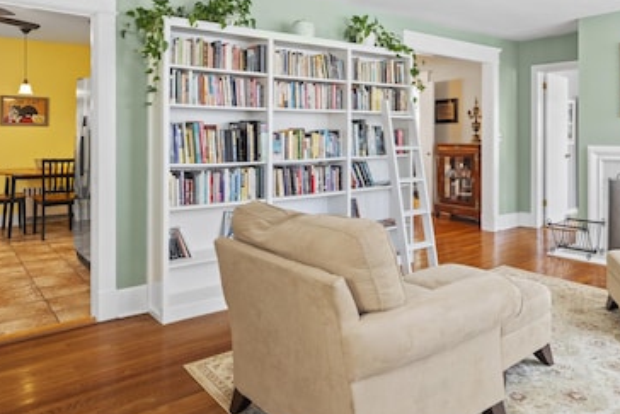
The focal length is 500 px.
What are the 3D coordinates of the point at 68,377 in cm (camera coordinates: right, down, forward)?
(-121, 84, 276)

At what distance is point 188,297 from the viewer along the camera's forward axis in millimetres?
3611

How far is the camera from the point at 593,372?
2.57 m

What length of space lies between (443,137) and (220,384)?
6.06m

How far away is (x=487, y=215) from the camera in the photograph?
6358mm

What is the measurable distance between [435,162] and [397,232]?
349cm

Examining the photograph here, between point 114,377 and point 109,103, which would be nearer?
point 114,377

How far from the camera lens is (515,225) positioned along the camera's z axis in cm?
654

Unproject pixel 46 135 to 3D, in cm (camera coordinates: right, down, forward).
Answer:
(-363, -102, 718)

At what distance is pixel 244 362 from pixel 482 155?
506 cm

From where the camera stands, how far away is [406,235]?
4.37 metres

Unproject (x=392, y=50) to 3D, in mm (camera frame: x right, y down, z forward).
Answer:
(775, -1465, 4519)

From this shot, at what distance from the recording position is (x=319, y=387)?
1.75 meters

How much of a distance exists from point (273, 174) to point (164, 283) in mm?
1089

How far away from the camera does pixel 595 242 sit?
16.5 ft

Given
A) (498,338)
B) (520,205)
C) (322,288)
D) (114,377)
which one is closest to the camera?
(322,288)

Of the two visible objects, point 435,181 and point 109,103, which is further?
point 435,181

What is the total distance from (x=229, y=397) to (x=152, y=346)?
83 centimetres

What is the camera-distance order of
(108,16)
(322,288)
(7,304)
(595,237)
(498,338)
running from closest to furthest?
(322,288)
(498,338)
(108,16)
(7,304)
(595,237)

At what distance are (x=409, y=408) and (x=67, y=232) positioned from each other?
590 centimetres

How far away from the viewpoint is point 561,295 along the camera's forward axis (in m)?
3.74

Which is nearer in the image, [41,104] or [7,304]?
[7,304]

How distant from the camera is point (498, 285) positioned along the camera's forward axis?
6.58 ft
